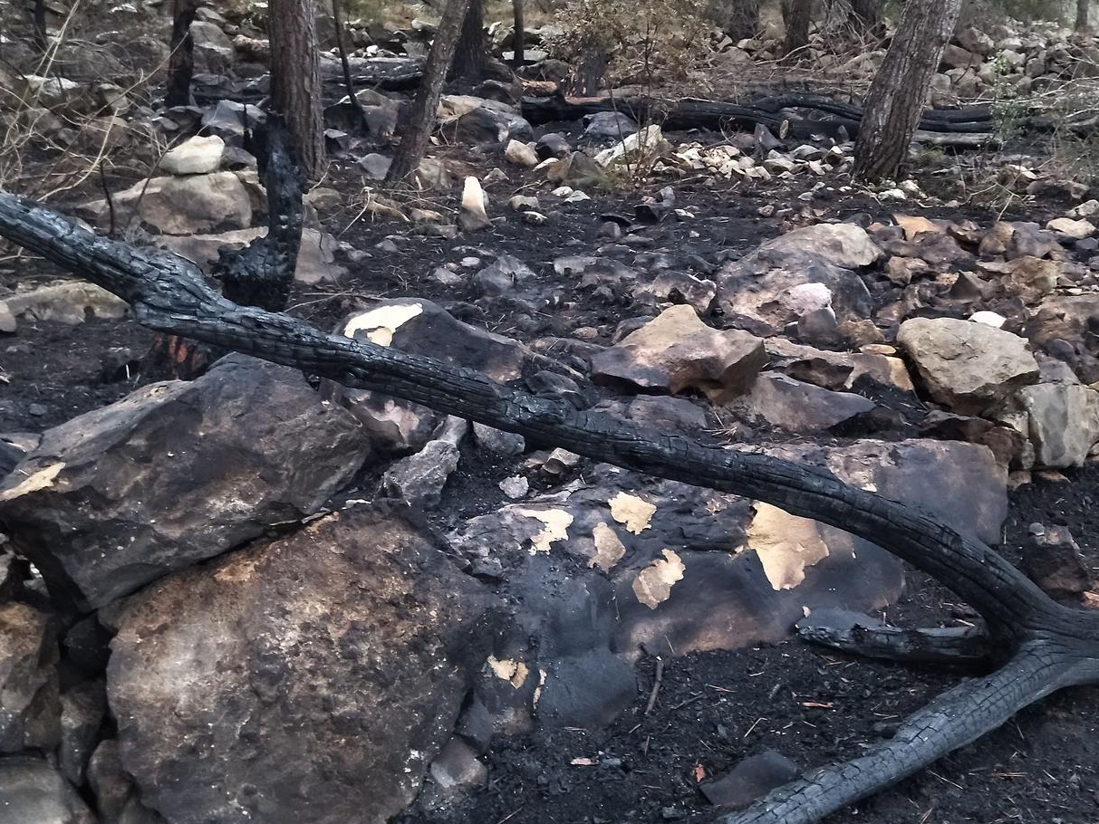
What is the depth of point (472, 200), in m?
7.137
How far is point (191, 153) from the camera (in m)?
6.766
